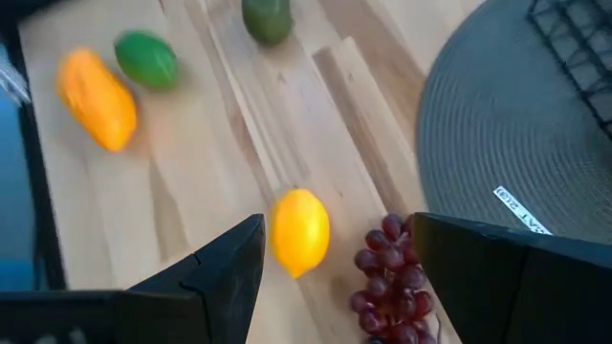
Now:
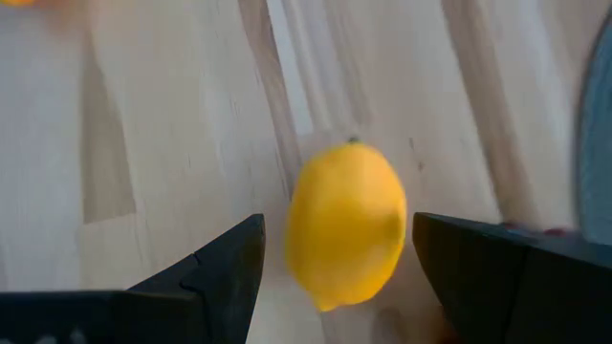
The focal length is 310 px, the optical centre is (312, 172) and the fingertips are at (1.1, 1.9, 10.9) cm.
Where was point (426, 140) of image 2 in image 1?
[341, 181]
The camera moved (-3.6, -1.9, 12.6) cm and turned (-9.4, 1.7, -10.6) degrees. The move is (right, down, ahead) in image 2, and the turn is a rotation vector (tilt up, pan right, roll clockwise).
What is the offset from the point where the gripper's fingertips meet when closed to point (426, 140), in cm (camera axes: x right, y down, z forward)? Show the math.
Match in image 1: (341, 181)
Lens distortion: small
Without the rotation = (341, 181) rotated by (9.4, -1.7, 10.6) degrees = (335, 135)
Shift in x = 335 - 426 = -91 px
Pixels from centre = 335 - 312 = 23 px
Depth = (focal length × move right - pixels from centre × move ahead) / shift = (310 × (-3.6) - 23 × 12.6) / (-91) = (-1116 - 289.8) / (-91) = -1405.8 / (-91) = 15.4 cm
Right of the camera = (x - centre x) × depth / focal length = (426 - 312) × 15.4 / 310 = 5.7 cm
Down from the camera = (y - centre y) × depth / focal length = (140 - 172) × 15.4 / 310 = -1.6 cm
Offset = (right, down, depth) - fingertips = (5.7, -1.6, 15.4) - (1.1, 1.9, 10.9) = (4.6, -3.5, 4.5) cm
Would closing now pinch that exact spot? no
